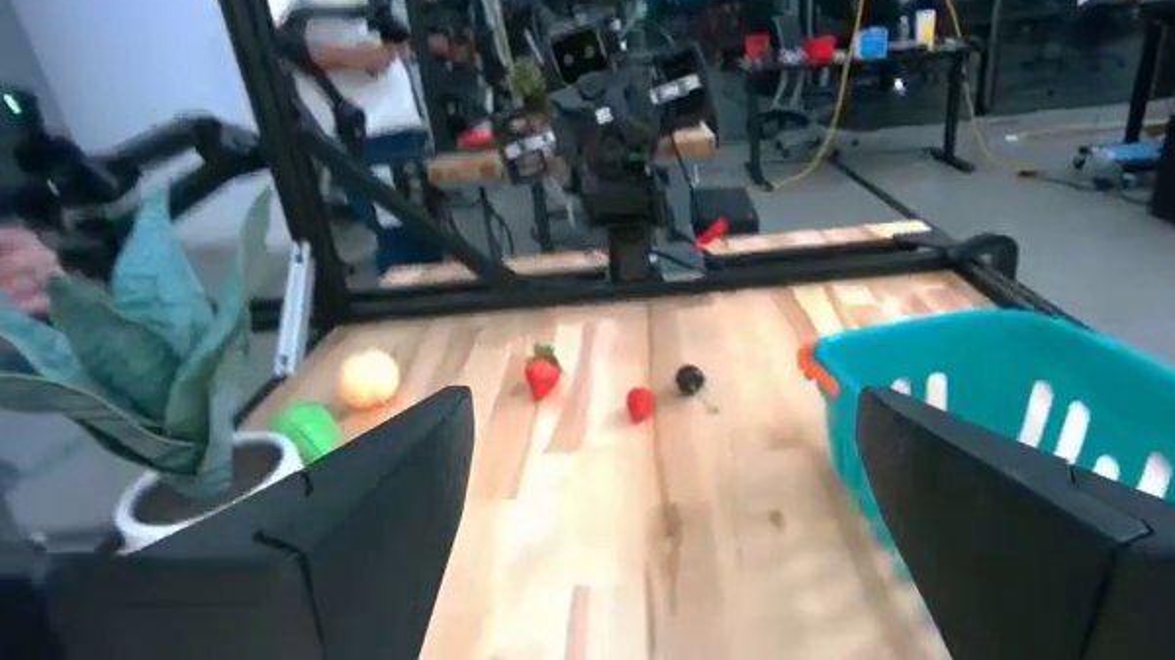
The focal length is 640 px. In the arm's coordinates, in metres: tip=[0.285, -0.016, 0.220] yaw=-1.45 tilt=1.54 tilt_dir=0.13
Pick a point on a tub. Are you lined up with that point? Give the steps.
Tub: at (1040, 425)
Going straight down, the gripper lands: below the picture
Gap right in the picture ≈ 0.241 m
Gap up in the picture ≈ 0.257 m
Picture right, in the arm's axes = (cos(yaw), sin(yaw)) = (cos(-1.45), sin(-1.45)) = (0.121, -0.993)
Picture up, in the arm's axes = (-sin(yaw), cos(yaw)) = (0.993, 0.121)
Move = gap right · picture right + gap up · picture up = 0.241 · (0.121, -0.993) + 0.257 · (0.993, 0.121) = (0.284, -0.208) m
Target = tip + move = (0.285, -0.016) + (0.284, -0.208) = (0.569, -0.224) m
Distance to move = √(0.284² + (-0.208)²) = 0.352 m
Lined up (within 0.02 m)? 0.352 ≥ 0.02, so no
